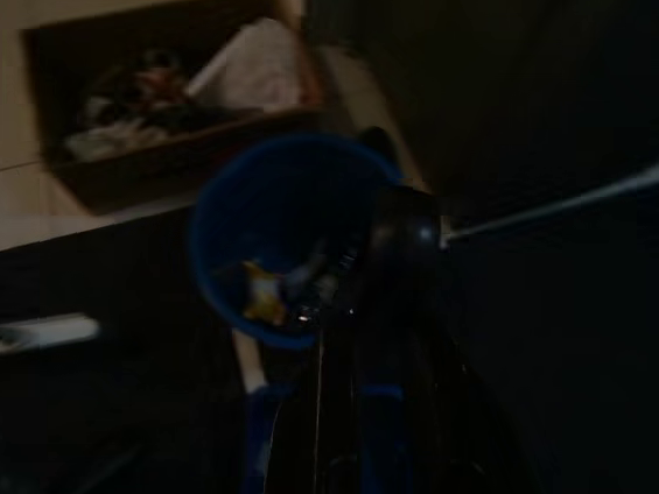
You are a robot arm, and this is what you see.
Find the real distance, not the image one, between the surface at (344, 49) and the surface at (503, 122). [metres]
Estimated: 0.532 m.
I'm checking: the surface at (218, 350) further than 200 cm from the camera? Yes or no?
No
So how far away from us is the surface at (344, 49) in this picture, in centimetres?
98.5 cm or so.
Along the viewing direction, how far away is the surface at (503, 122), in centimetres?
56.4 cm.
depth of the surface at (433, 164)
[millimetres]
Depth: 794 mm.
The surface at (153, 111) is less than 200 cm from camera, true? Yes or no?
Yes
